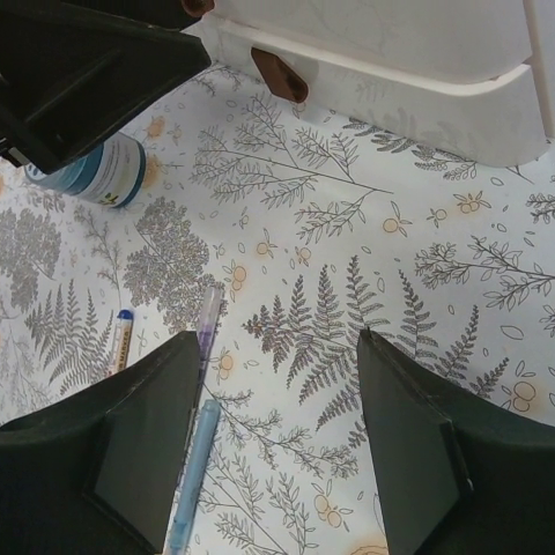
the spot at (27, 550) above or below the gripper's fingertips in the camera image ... below
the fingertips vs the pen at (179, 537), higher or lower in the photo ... higher
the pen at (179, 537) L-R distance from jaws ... 2.6 in left
